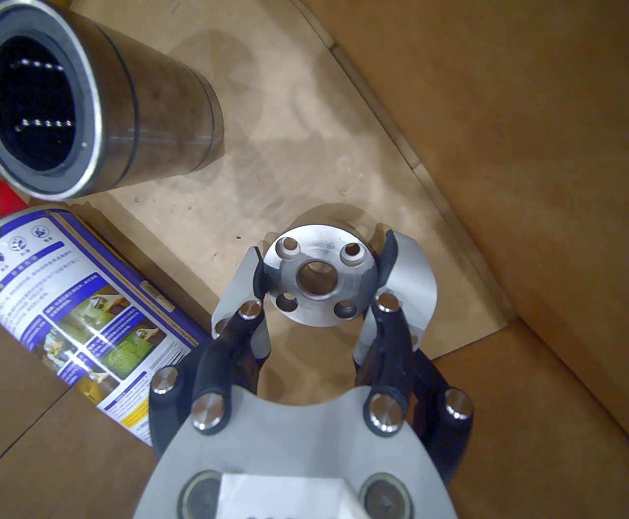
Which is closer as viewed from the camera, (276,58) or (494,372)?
(276,58)

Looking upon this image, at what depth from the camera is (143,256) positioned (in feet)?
0.497

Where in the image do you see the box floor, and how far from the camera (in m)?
(305, 147), 0.113 m

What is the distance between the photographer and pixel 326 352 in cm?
16.2

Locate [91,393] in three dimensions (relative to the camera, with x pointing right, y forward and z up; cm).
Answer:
(-10.5, 11.2, -7.1)

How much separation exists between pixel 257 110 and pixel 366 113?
51 mm

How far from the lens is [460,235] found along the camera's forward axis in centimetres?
11.7

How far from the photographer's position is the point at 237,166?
121mm

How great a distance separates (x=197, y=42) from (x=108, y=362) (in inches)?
6.19

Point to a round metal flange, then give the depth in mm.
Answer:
(319,279), 113 mm

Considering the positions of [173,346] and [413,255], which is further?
[173,346]

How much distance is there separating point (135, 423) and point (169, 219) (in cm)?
11.1

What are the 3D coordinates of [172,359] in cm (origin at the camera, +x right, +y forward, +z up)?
(-7.0, 12.6, -5.8)

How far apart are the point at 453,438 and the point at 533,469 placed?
67mm

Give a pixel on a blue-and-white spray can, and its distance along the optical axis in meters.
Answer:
(83, 304), 0.111 meters

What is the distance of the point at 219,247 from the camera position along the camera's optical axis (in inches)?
5.57

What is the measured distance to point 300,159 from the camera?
0.116 meters

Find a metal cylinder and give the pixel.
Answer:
(148, 112)

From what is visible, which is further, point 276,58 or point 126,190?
point 126,190

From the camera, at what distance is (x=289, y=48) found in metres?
0.098

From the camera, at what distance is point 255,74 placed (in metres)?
0.104
